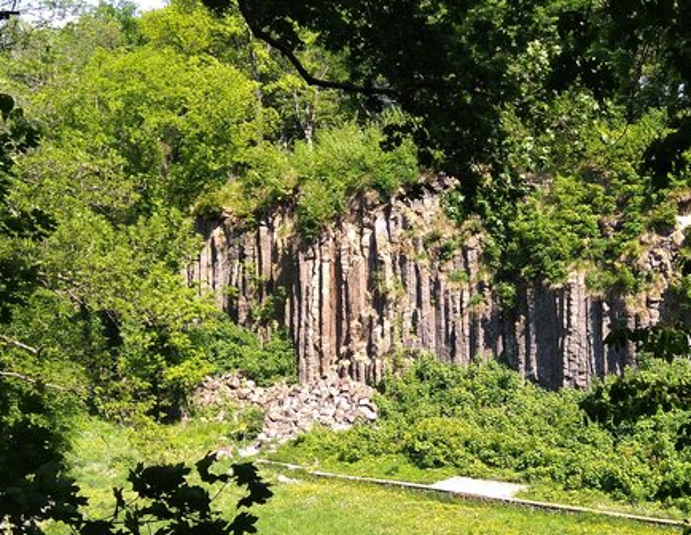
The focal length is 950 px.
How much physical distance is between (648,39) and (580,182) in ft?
80.0

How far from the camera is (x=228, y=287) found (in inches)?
1424

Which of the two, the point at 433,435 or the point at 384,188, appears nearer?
the point at 433,435

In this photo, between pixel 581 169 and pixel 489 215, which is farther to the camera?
pixel 581 169

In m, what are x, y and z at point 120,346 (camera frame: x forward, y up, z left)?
(21.14, -1.71, 4.83)

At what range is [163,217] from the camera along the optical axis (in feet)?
99.9

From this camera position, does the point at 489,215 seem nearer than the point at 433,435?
Yes

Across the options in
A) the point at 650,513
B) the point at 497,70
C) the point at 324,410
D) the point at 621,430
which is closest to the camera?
the point at 497,70

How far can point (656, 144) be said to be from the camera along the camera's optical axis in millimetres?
3850

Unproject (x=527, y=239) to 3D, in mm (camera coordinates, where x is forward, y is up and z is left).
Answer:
(27413, 815, -5304)

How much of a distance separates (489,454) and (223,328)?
42.7 feet

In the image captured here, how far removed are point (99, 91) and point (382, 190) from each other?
11.6m

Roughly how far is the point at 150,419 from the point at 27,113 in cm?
907

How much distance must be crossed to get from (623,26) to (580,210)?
78.8 ft

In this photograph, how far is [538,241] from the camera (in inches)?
1072

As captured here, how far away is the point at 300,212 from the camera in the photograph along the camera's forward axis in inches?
1316

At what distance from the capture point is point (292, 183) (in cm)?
3447

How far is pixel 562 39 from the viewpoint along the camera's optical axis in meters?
4.66

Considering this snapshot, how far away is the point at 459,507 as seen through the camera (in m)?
22.2

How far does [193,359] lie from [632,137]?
14066 millimetres

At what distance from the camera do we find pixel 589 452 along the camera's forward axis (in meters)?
23.4

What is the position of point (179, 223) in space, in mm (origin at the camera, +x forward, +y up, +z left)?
(32730, 1458, 5528)

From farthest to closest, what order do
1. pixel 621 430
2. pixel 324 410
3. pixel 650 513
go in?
pixel 324 410, pixel 621 430, pixel 650 513
